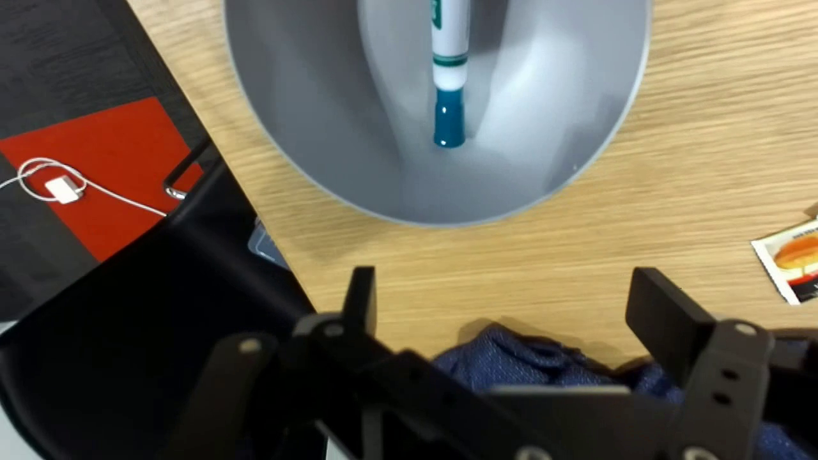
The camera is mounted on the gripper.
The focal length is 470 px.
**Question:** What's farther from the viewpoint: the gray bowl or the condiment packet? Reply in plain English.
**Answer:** Ranking the gray bowl and the condiment packet by depth, the farther comes out as the condiment packet.

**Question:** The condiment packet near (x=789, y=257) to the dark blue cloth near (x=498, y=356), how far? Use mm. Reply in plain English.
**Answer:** In the real scene, the condiment packet near (x=789, y=257) and the dark blue cloth near (x=498, y=356) are separated by 196 millimetres, point to point.

